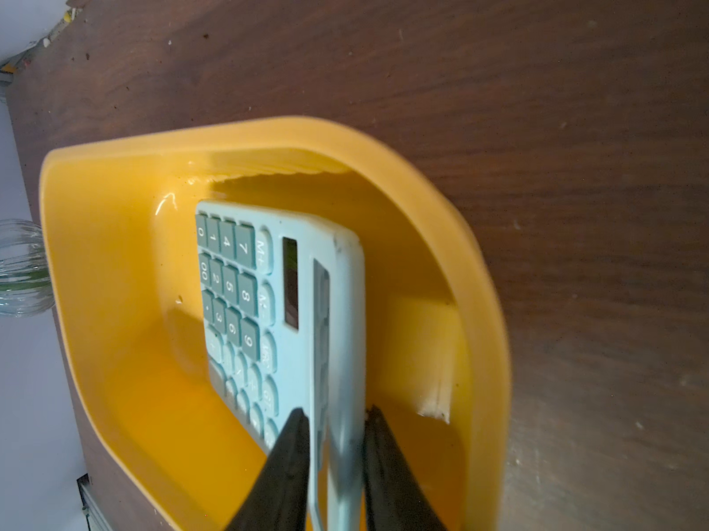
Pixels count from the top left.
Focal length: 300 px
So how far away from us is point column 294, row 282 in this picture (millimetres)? 103 millimetres
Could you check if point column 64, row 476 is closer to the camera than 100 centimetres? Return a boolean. true
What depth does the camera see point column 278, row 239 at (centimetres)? 10.4 centimetres
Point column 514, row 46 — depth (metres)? 0.093 metres
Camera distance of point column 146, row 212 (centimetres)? 18.8 centimetres
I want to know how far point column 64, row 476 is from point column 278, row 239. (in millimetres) 856 millimetres
